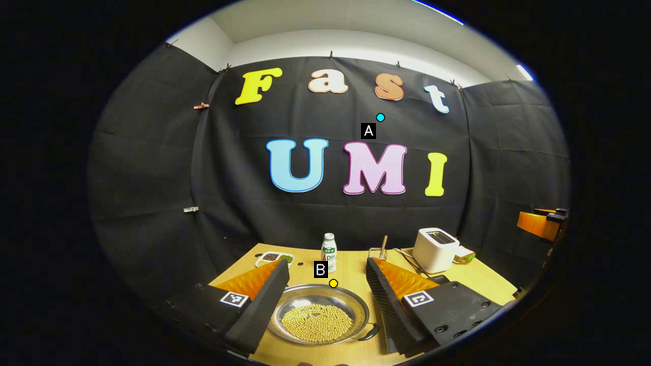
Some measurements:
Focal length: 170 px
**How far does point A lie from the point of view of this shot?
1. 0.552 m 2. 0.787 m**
2. 0.787 m

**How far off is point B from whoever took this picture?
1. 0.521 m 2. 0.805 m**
1. 0.521 m

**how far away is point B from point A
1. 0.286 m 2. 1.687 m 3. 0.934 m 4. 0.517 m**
3. 0.934 m

